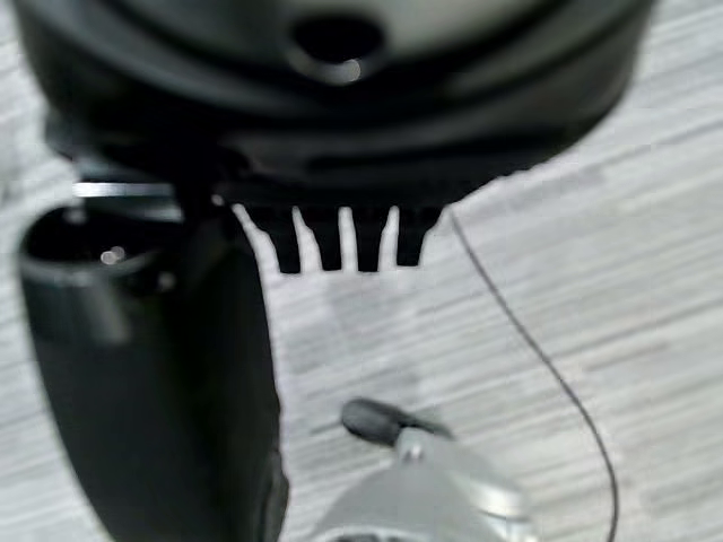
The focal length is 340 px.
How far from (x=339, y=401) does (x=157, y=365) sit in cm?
59.5

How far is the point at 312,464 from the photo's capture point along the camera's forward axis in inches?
25.22

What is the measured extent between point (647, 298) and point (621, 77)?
69.8 centimetres

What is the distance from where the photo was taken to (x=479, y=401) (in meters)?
0.604

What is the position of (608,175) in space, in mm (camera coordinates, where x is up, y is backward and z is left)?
(197, -623, -454)

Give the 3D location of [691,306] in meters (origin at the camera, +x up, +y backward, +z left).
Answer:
(-0.041, -0.585, -0.575)

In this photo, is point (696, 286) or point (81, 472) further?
point (696, 286)

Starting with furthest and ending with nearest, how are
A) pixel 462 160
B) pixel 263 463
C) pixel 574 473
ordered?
pixel 574 473 → pixel 263 463 → pixel 462 160

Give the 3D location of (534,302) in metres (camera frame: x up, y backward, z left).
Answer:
(-0.035, -0.611, -0.313)

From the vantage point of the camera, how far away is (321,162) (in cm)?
6.3

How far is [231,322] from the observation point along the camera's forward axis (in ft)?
0.322

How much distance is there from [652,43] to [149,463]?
96.8cm

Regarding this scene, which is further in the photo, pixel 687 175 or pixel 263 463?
pixel 687 175

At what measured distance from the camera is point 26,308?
80 mm

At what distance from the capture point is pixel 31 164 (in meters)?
0.783

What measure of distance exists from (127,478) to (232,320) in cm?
6.8

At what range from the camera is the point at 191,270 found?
0.270 ft

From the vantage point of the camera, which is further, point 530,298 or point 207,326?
point 530,298

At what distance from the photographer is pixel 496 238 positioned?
628 millimetres

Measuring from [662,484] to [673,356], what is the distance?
0.220 m

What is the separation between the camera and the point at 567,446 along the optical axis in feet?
1.931

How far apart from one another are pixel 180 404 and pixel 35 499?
1.024 metres

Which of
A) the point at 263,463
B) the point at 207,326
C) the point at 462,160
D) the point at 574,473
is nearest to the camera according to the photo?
the point at 462,160
